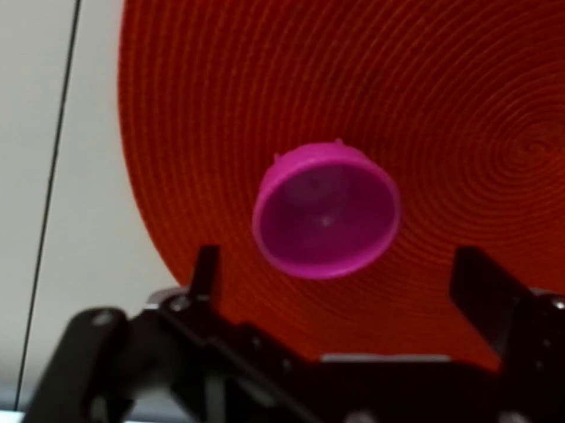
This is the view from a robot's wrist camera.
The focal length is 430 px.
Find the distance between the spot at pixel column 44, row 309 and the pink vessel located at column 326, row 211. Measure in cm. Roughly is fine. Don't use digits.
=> Sixteen centimetres.
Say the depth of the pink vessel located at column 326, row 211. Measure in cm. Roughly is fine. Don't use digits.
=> Twenty centimetres.
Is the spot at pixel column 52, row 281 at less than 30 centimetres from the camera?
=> Yes.
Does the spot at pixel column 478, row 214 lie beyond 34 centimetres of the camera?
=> No.
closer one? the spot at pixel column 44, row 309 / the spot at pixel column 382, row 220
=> The spot at pixel column 382, row 220.
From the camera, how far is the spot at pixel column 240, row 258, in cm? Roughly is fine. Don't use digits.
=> Twenty-two centimetres.
